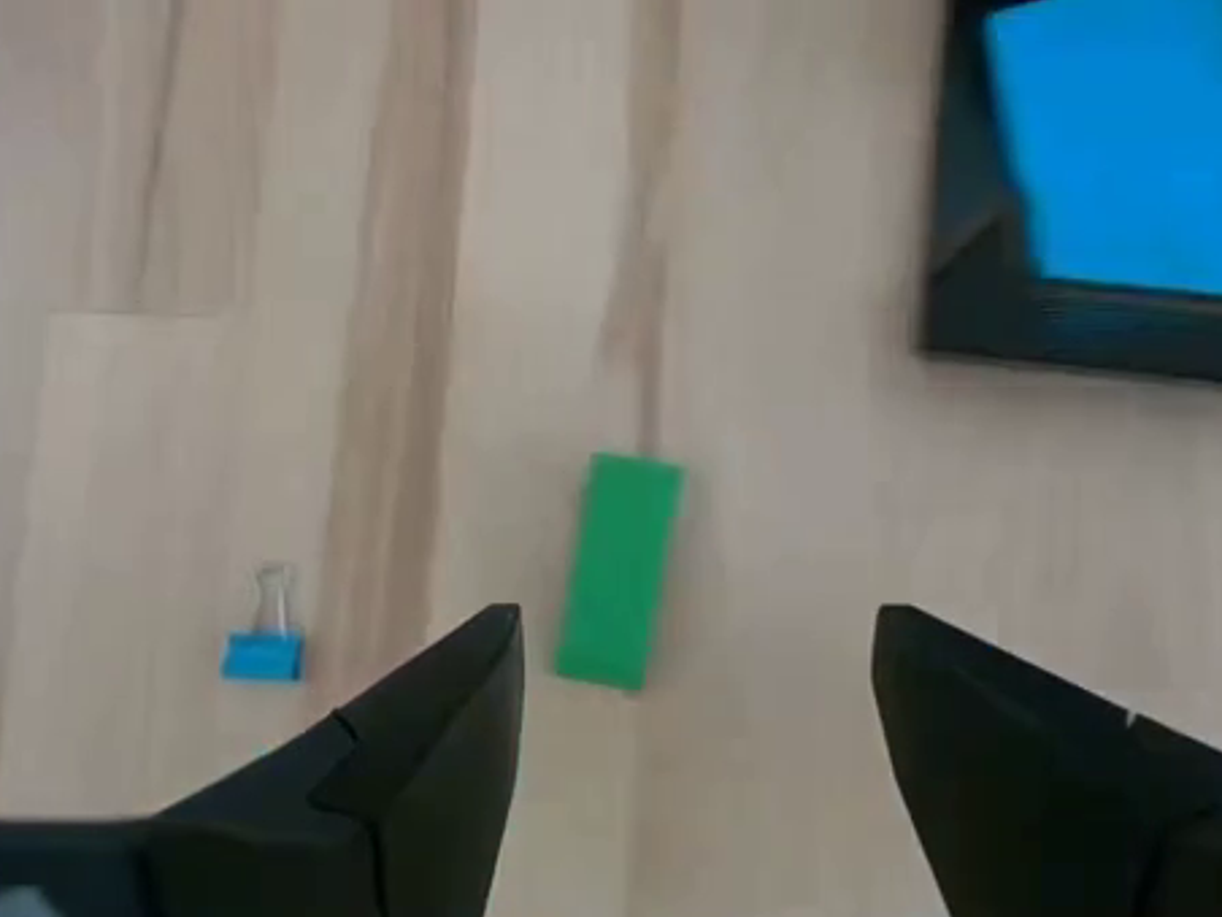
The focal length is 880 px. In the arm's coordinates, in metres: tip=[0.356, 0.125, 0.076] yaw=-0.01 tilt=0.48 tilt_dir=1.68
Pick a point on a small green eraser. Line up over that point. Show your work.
Small green eraser: at (615, 569)
Going straight down, the gripper lands at: (682, 617)
Offset right in the picture ~ -0.015 m
Offset up in the picture ~ 0.011 m
Picture right, in the arm's axes = (cos(yaw), sin(yaw)) = (cos(-0.01), sin(-0.01)) = (1.000, -0.010)
Picture up, in the arm's axes = (-sin(yaw), cos(yaw)) = (0.010, 1.000)
Move = offset right * picture right + offset up * picture up = -0.015 * (1.000, -0.010) + 0.011 * (0.010, 1.000) = (-0.015, 0.011) m
New position = tip + move = (0.356, 0.125) + (-0.015, 0.011) = (0.341, 0.136) m
Distance to move = sqrt((-0.015)**2 + 0.011**2) = 0.019 m
Lined up before moving (within 0.02 m)? 0.019 < 0.02, so yes
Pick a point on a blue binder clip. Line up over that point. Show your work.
Blue binder clip: at (263, 647)
Going straight down, the gripper lands at: (682, 617)
Offset right in the picture ~ -0.092 m
Offset up in the picture ~ -0.007 m
Picture right, in the arm's axes = (cos(yaw), sin(yaw)) = (cos(-0.01), sin(-0.01)) = (1.000, -0.010)
Picture up, in the arm's axes = (-sin(yaw), cos(yaw)) = (0.010, 1.000)
Move = offset right * picture right + offset up * picture up = -0.092 * (1.000, -0.010) + (-0.007) * (0.010, 1.000) = (-0.092, -0.006) m
New position = tip + move = (0.356, 0.125) + (-0.092, -0.006) = (0.264, 0.119) m
Distance to move = sqrt((-0.092)**2 + (-0.006)**2) = 0.092 m
Lined up before moving (within 0.02 m)? 0.092 >= 0.02, so no
